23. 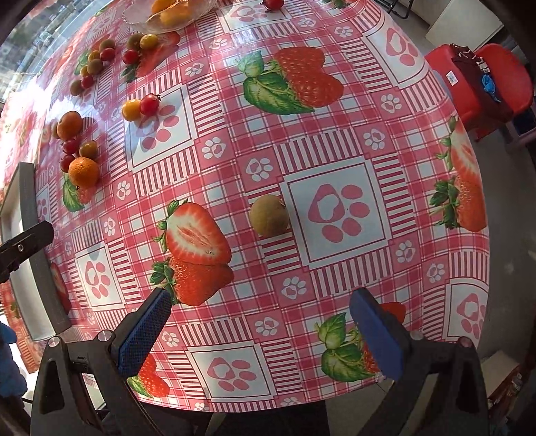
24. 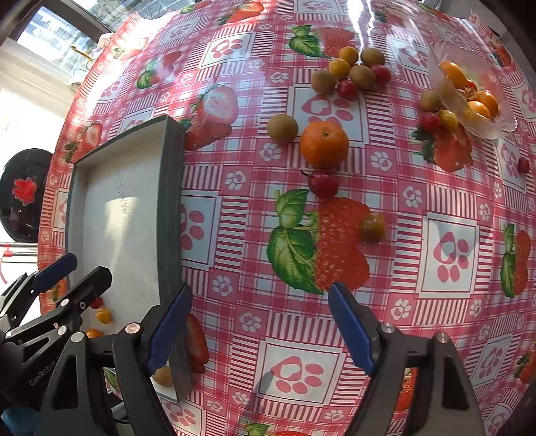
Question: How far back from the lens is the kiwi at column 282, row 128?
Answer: 16.3 cm.

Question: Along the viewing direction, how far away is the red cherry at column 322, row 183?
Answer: 15.3 cm.

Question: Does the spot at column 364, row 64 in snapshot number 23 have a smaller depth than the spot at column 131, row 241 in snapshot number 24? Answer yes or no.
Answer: Yes.

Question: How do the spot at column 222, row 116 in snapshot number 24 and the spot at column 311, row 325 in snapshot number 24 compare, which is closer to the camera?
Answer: The spot at column 311, row 325 in snapshot number 24.

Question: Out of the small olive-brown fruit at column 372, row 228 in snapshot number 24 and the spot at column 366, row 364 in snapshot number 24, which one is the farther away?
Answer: The small olive-brown fruit at column 372, row 228 in snapshot number 24.

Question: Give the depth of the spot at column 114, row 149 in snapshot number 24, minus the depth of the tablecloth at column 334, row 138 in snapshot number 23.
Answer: 5.9 cm.

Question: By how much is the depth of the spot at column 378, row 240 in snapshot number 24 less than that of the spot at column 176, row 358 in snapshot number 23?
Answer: 2.4 cm.

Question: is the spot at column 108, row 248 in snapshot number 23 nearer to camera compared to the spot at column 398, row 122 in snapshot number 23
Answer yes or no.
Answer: No.

